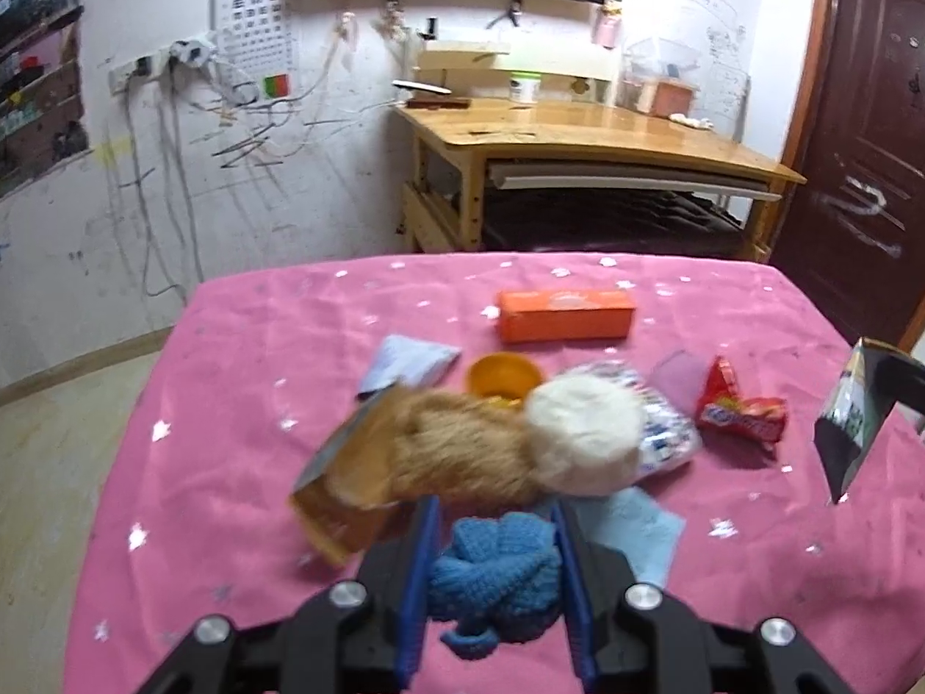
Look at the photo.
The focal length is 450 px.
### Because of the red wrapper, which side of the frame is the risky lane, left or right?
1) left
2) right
2

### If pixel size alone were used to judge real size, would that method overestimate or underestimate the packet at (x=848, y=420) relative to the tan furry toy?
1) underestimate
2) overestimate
2

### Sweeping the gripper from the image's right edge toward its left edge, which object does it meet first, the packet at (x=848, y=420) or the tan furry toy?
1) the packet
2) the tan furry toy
1

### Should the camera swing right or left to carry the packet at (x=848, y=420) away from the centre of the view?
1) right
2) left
2

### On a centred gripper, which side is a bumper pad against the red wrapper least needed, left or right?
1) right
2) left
2

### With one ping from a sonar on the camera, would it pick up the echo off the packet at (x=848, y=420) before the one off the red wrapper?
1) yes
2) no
1

